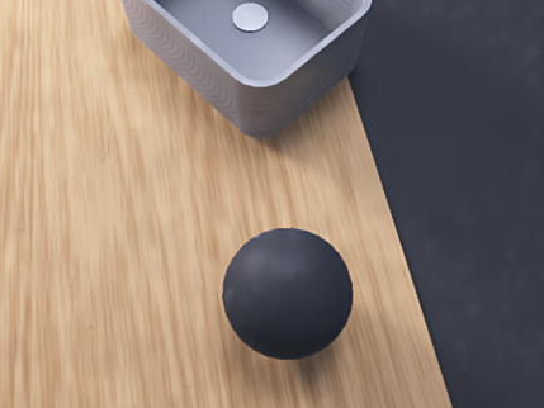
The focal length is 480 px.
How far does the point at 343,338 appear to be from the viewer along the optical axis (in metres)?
0.23

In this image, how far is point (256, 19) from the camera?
0.30m

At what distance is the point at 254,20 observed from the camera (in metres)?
0.30

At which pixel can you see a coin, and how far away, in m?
[250,18], 0.301 m

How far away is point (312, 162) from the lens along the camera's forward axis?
0.877ft

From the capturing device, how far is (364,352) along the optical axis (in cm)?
22.7

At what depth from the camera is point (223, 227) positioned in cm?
25.2

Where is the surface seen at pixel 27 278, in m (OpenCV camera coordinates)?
(-0.124, 0.037, 0.239)

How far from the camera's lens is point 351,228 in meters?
0.25

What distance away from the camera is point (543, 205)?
26.0 centimetres

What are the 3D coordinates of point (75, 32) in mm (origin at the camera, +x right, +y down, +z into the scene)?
(-123, -108, 302)

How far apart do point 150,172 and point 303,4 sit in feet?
0.47

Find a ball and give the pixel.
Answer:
(287, 293)
